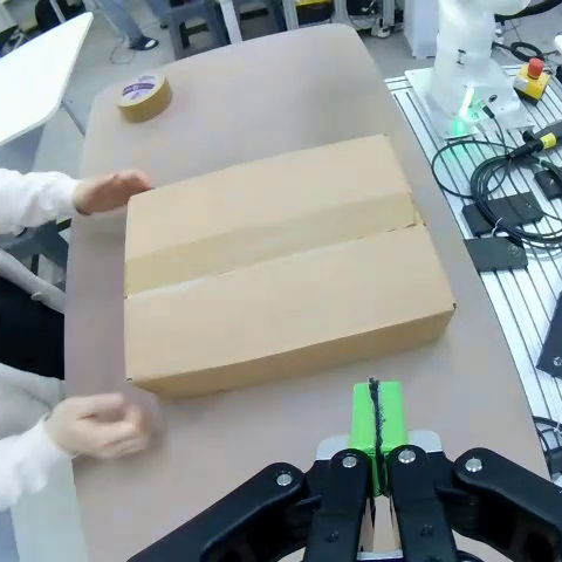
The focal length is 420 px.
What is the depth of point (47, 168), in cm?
185.9
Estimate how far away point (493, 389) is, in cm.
48.1
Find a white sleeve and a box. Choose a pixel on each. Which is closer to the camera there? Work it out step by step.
White sleeve: at (6, 468), depth: about 35.1 cm
Box: at (289, 264), depth: about 44.5 cm
Compare the depths: 35.1 < 44.5
Closer: white sleeve
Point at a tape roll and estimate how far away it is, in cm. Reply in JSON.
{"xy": [146, 94], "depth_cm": 67.2}
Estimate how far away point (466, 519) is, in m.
0.094
